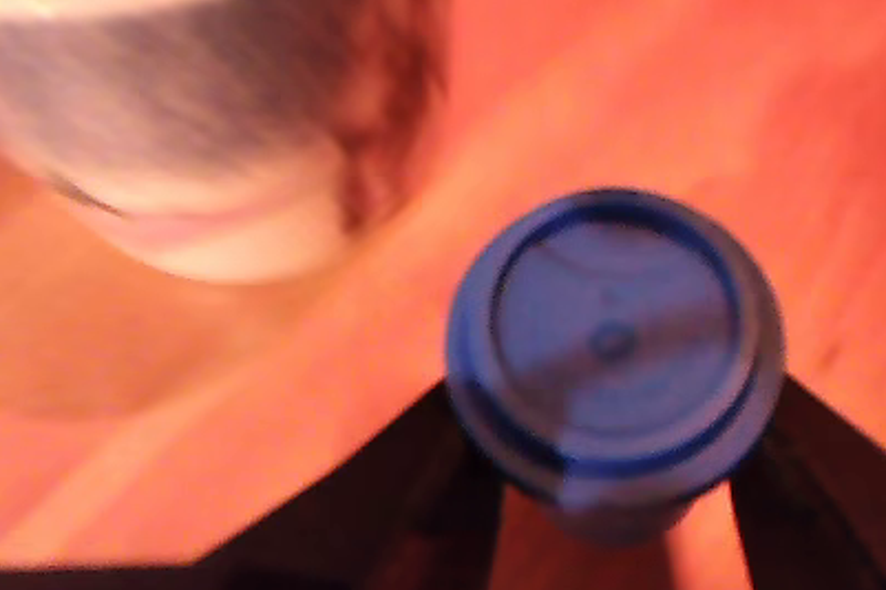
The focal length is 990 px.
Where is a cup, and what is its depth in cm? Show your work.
Position in the image: (615, 339)
Opposite edges: (499, 237), (732, 470)
Apparent span = √((732 - 499)² + (470 - 237)²) = 330 px
Actual span ≈ 3.4 cm
Depth = focal length × actual span / apparent span = 990 × 3.4 / 330 = 10.2 cm
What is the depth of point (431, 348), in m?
0.169
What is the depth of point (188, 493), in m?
0.156
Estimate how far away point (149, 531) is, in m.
0.153
